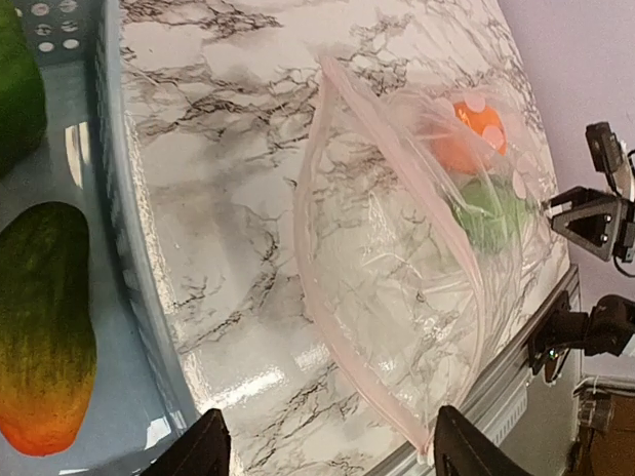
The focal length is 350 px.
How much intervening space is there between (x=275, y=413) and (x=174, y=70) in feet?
0.784

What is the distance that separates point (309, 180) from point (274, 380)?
0.462 feet

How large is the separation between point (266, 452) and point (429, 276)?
0.207 meters

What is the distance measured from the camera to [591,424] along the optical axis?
0.589 metres

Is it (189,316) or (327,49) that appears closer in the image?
(189,316)

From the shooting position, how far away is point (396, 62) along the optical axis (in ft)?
1.038

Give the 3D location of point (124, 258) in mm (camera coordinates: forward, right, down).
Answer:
(133, -83, 8)

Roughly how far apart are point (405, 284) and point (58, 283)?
0.254 meters

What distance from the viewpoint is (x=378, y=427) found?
10.22 inches

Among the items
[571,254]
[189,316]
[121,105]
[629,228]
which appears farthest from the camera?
[571,254]

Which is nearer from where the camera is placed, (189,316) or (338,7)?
(189,316)

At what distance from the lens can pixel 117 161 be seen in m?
0.104

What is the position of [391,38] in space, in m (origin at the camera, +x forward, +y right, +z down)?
(0.317, 0.076, -0.210)

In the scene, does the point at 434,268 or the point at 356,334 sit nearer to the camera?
the point at 356,334

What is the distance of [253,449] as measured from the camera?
0.201 metres

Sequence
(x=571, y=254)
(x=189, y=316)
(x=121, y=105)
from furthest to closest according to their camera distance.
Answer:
1. (x=571, y=254)
2. (x=189, y=316)
3. (x=121, y=105)

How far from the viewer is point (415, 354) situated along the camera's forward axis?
0.955 feet

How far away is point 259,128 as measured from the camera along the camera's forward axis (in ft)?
0.747

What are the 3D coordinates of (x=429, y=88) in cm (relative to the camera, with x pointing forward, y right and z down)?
(34.1, 12.1, -16.4)

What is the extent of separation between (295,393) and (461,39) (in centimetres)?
48.0

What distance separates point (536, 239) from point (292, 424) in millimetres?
457

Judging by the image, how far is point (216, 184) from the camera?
209 millimetres

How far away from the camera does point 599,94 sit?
1.525 ft
